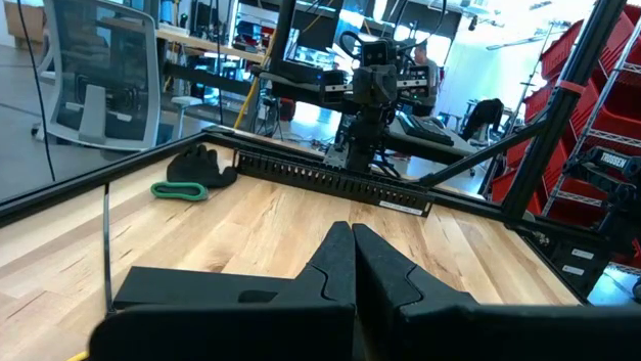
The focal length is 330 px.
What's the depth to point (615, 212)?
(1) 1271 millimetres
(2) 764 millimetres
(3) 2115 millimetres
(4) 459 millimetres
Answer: (2) 764 millimetres
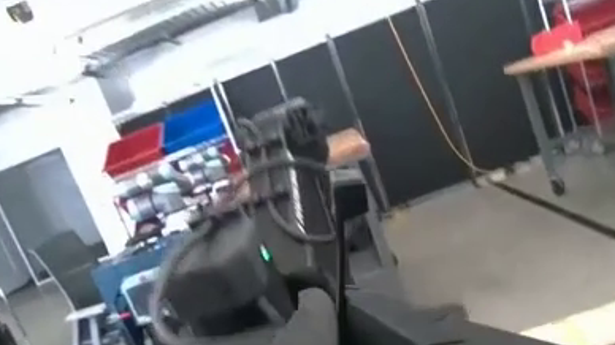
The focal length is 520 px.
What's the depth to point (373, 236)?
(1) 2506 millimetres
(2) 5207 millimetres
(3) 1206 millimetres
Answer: (1) 2506 millimetres
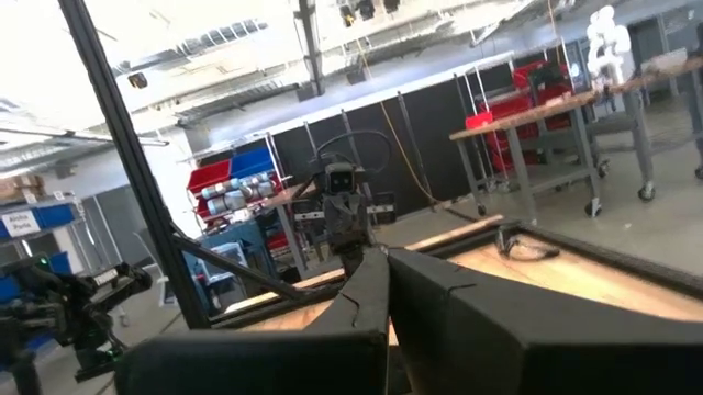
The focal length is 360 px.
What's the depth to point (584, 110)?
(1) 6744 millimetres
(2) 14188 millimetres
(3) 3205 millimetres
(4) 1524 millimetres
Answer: (3) 3205 millimetres
